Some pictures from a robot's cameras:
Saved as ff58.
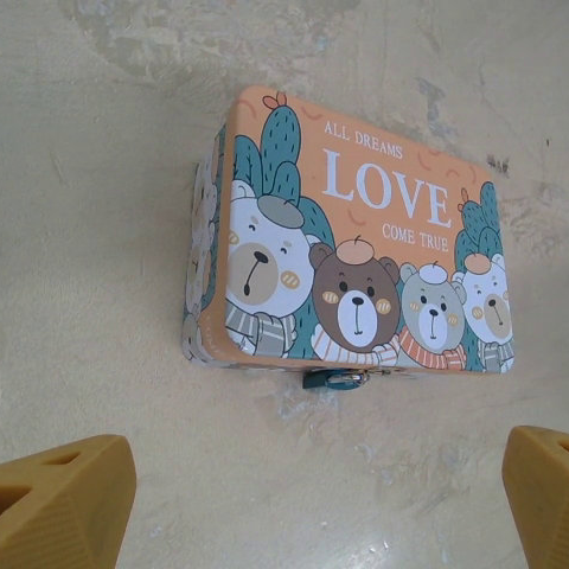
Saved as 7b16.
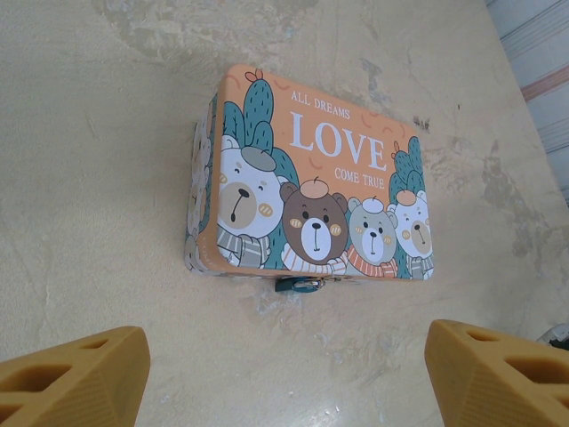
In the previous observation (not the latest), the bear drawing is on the right.
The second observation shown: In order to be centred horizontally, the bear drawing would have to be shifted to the left.
